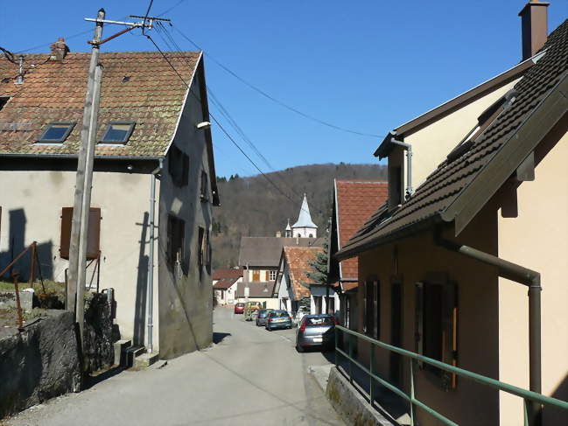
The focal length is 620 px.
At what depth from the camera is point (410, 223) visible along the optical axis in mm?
7419

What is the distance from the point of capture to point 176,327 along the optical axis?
20.1 m

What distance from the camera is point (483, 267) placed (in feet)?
21.0

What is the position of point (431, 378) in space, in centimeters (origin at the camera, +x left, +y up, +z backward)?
(-194, -217, -809)

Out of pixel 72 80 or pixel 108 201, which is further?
pixel 72 80

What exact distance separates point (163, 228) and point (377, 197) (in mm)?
10601

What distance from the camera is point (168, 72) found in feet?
72.0

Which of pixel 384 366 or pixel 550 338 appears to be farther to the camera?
pixel 384 366

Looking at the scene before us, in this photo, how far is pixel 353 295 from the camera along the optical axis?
23.2m

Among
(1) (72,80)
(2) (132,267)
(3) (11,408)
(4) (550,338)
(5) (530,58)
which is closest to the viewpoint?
(4) (550,338)

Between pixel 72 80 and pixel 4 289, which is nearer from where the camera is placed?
pixel 4 289

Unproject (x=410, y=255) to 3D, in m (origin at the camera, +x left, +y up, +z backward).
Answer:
(-2.01, -0.68, -9.76)

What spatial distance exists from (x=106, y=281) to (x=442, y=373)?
40.6 ft

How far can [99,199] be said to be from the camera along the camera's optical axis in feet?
59.9

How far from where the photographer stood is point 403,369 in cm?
1085

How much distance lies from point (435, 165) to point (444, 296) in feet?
14.3

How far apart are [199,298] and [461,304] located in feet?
60.1

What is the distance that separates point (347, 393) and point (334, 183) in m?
16.8

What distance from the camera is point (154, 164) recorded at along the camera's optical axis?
18.1m

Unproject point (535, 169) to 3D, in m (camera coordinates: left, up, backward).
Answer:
(-2.55, 0.45, -6.28)

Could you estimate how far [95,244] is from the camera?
1789cm

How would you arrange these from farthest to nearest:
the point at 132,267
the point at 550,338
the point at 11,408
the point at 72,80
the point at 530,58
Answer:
the point at 72,80 → the point at 132,267 → the point at 530,58 → the point at 11,408 → the point at 550,338

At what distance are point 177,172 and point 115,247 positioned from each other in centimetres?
339
